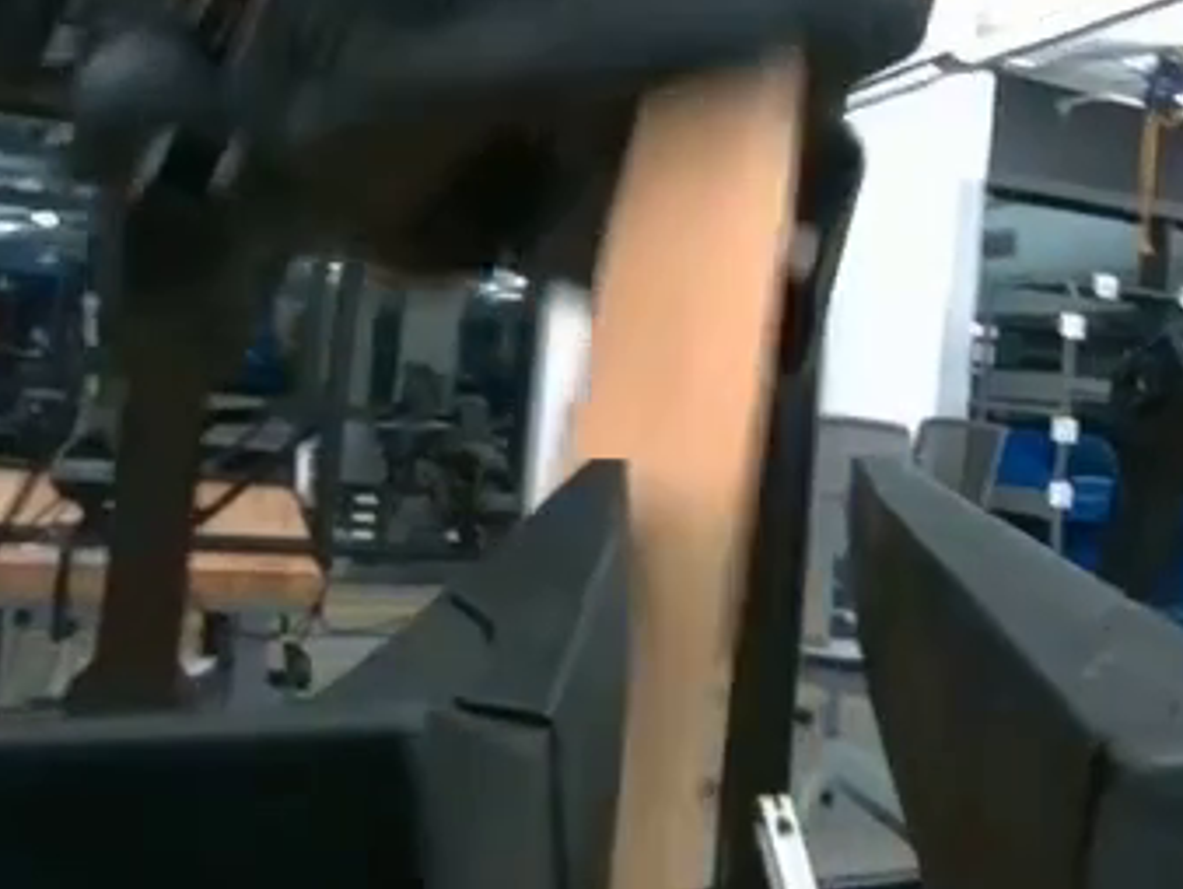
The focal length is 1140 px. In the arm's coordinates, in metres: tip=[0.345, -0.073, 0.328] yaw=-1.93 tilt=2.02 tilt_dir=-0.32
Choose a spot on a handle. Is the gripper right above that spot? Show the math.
Handle: at (684, 722)
Where the gripper would land: (747, 675)
Offset right in the picture ~ -0.006 m
Offset up in the picture ~ 0.001 m
Picture right, in the arm's axes = (cos(yaw), sin(yaw)) = (cos(-1.93), sin(-1.93)) = (-0.352, -0.936)
Picture up, in the arm's axes = (-sin(yaw), cos(yaw)) = (0.936, -0.352)
Move = offset right * picture right + offset up * picture up = -0.006 * (-0.352, -0.936) + 0.001 * (0.936, -0.352) = (0.003, 0.005) m
Goal = tip + move = (0.345, -0.073) + (0.003, 0.005) = (0.348, -0.068) m
Distance to move = sqrt(0.003**2 + 0.005**2) = 0.006 m
Lined up (within 0.02 m)? 0.006 < 0.02, so yes
